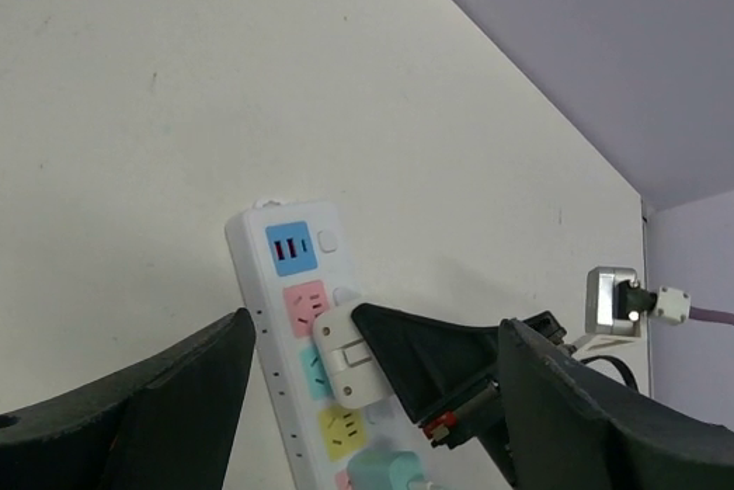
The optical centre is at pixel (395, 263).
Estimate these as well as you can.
(1) In mm, how far is the teal charger from the fingertips along x, y and z, given camera axes x right, y down, z forward? Positive values mean it lies in that axis's positive direction from the fingertips.
Solution: (-4, 115, 192)
(2) Assuming the axes x right, y down, z forward, what is the location of the white plastic power strip in mm relative to the camera?
Solution: (-70, -9, 368)
